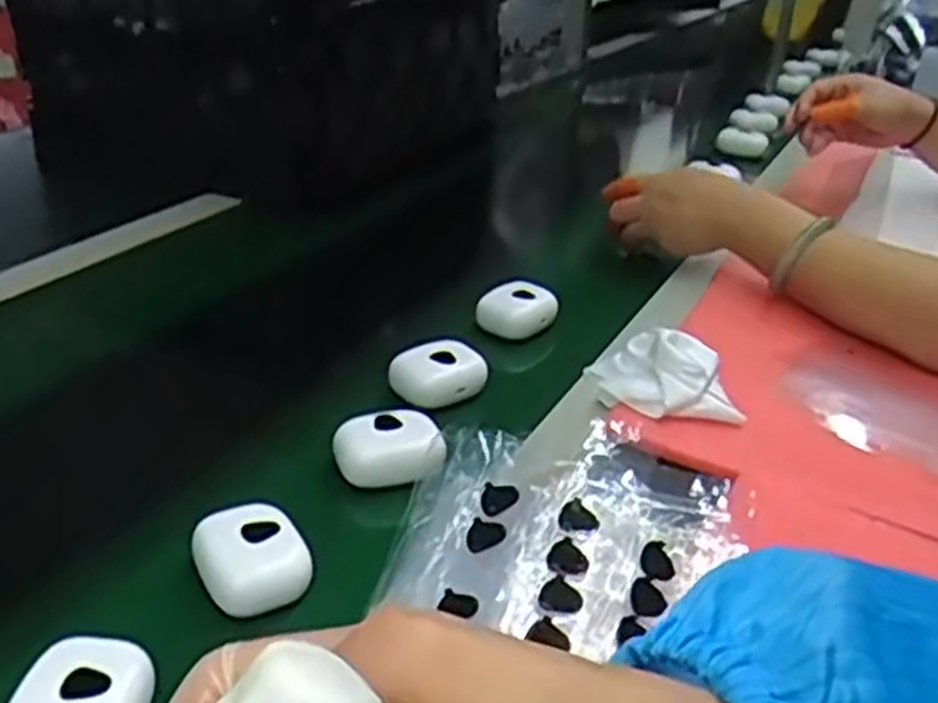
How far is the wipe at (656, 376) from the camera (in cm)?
57.5
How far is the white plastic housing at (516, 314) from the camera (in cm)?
66.5
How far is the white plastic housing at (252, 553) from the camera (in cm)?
43.5
